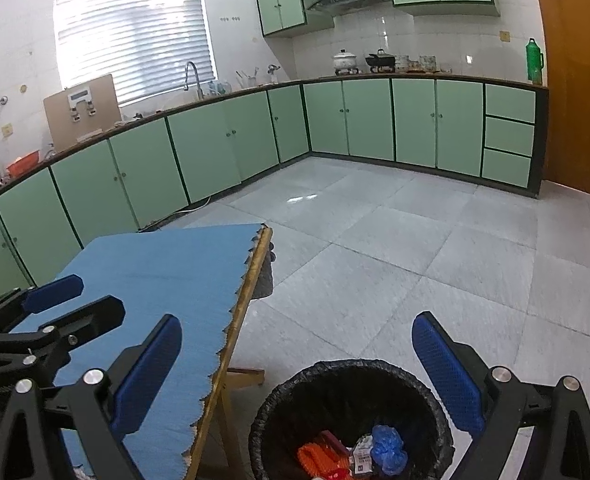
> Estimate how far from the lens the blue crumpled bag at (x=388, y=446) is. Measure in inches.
About 18.2 in
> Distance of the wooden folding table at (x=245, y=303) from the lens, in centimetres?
About 44.0 cm
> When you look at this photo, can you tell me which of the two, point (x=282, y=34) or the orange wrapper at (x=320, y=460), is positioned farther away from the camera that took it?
Point (x=282, y=34)
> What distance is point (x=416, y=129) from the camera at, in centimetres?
About 191.6 cm
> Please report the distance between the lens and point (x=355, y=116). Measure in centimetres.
About 224.2 cm
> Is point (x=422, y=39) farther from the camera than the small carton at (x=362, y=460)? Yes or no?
Yes
